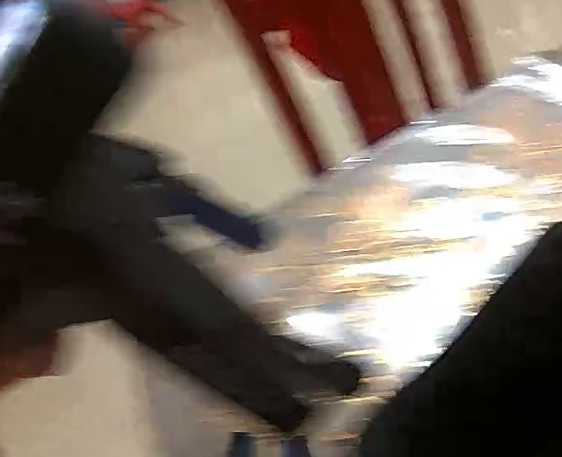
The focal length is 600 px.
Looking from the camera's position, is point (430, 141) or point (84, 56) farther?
point (430, 141)

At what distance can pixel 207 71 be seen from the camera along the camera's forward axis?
2732 mm

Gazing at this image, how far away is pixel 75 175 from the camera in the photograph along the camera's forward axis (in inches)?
6.05

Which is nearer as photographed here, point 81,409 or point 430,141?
point 430,141

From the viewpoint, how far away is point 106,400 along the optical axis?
143.0 cm

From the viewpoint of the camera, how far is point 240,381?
169 mm

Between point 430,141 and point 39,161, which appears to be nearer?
point 39,161

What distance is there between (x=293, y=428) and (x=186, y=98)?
2.54m

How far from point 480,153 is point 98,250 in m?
0.31

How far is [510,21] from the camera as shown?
2018 millimetres

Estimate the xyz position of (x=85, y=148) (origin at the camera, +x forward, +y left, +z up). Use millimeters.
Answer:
(147, 49, 21)

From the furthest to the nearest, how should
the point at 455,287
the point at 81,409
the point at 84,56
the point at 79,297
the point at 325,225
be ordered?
1. the point at 81,409
2. the point at 325,225
3. the point at 455,287
4. the point at 79,297
5. the point at 84,56

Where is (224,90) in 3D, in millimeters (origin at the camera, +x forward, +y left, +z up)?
(2501, 238, 591)

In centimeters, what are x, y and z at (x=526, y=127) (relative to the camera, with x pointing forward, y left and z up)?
(40.2, -17.4, 7.5)

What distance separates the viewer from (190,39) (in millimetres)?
3158

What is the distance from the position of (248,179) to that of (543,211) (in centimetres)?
161.2

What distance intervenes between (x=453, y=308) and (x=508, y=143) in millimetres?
145

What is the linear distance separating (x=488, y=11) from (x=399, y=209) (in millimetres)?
2046

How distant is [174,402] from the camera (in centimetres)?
34.9

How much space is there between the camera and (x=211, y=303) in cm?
17.3

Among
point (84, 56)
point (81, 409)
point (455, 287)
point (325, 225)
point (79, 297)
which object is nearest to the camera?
point (84, 56)

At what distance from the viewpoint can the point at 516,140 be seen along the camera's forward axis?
0.40 m

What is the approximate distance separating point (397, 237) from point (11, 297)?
0.845ft
